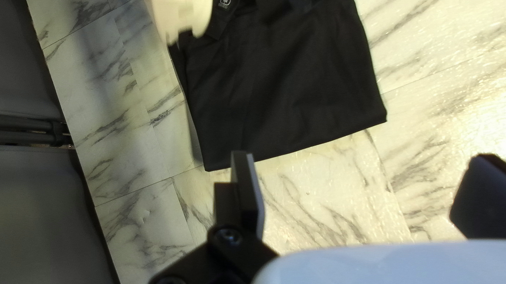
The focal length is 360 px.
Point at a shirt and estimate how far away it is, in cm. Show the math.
Position in the image: (287, 90)
Edges: (182, 87), (364, 32)
Apparent size = sqrt((364 - 182)**2 + (87 - 32)**2) = 190 px
Actual size ~ 27.7 cm
Depth = focal length * actual size / apparent size = 360 * 27.7 / 190 = 52.5 cm
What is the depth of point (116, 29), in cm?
63.1
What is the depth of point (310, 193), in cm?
54.2
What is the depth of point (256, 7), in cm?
55.2
